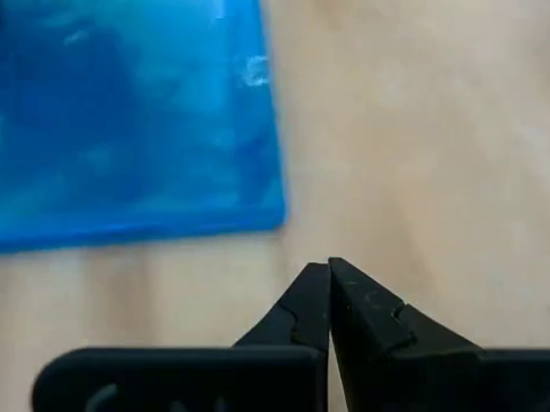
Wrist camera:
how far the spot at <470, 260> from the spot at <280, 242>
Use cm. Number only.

7

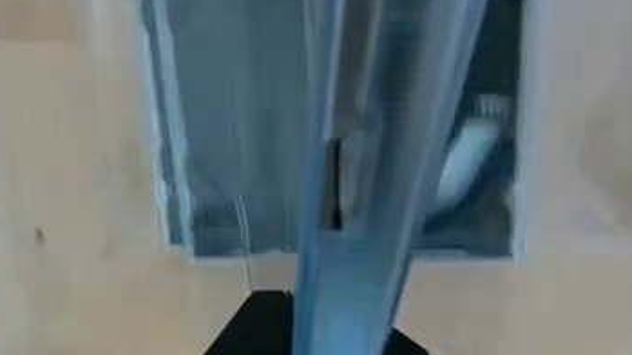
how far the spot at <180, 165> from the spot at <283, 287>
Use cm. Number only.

7

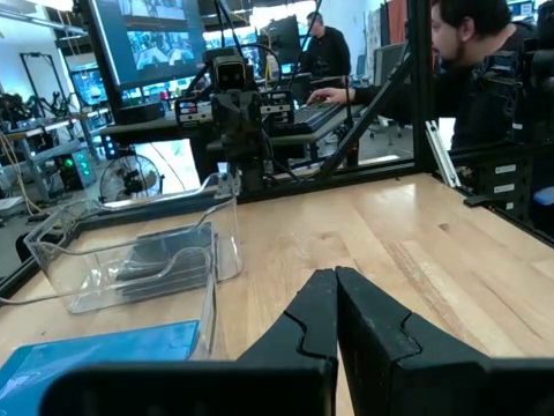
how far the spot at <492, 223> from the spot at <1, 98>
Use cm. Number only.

464

